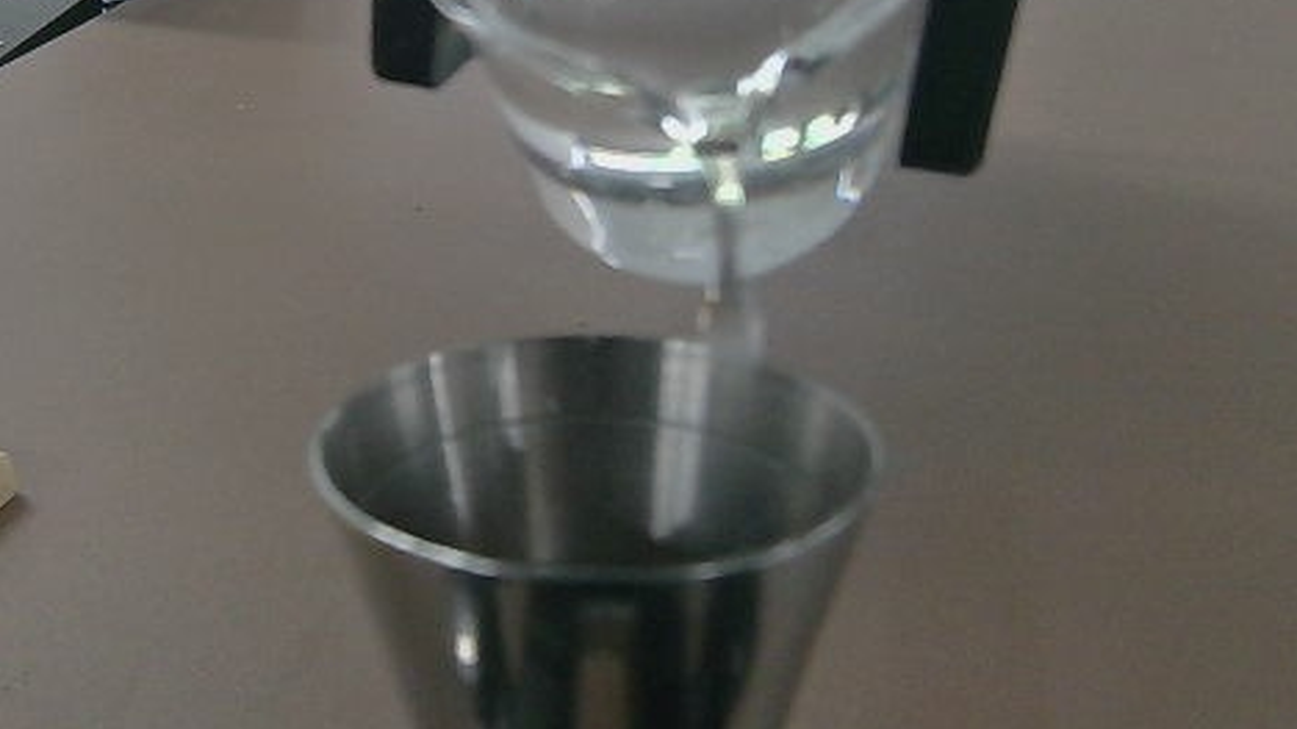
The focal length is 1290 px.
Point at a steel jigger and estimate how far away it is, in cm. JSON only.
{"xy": [591, 486], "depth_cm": 13.3}
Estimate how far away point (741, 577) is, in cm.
10.8
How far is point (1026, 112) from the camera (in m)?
0.65
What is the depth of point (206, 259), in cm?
57.2
